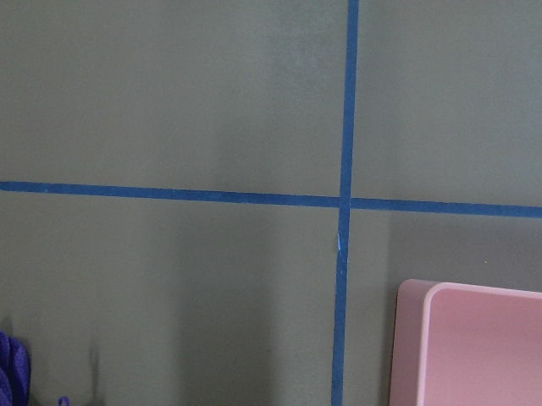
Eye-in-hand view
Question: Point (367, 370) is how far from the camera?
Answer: The camera is 13.9 in from point (367, 370).

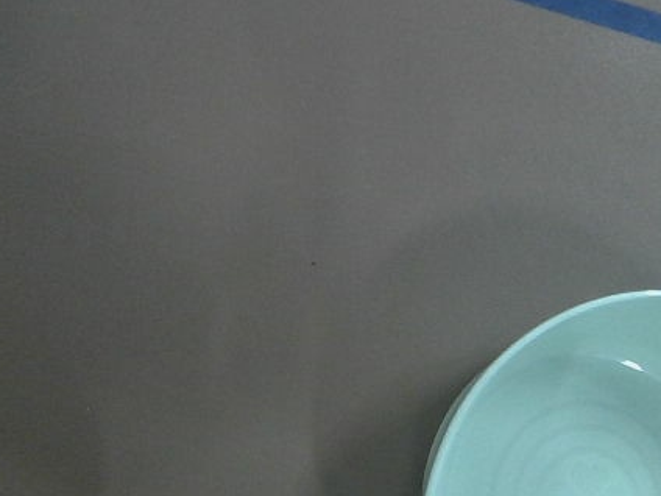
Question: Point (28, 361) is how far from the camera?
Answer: The camera is 7.8 in from point (28, 361).

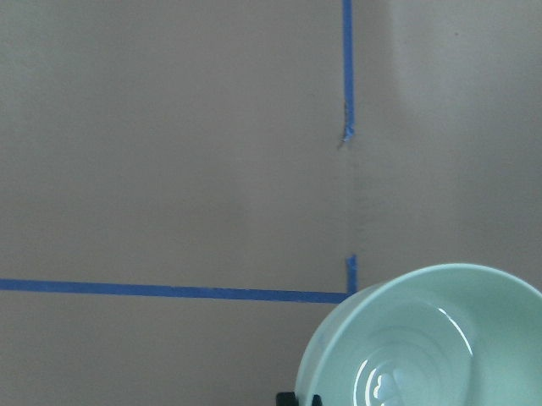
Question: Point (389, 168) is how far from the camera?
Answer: The camera is 15.9 in from point (389, 168).

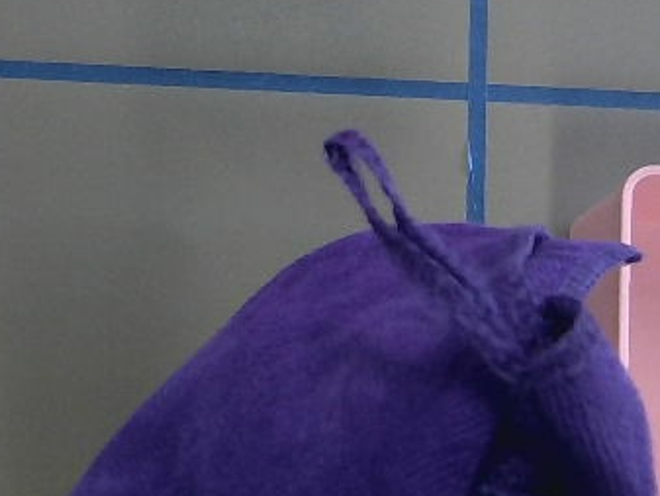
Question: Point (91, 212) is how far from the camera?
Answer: The camera is 19.1 in from point (91, 212).

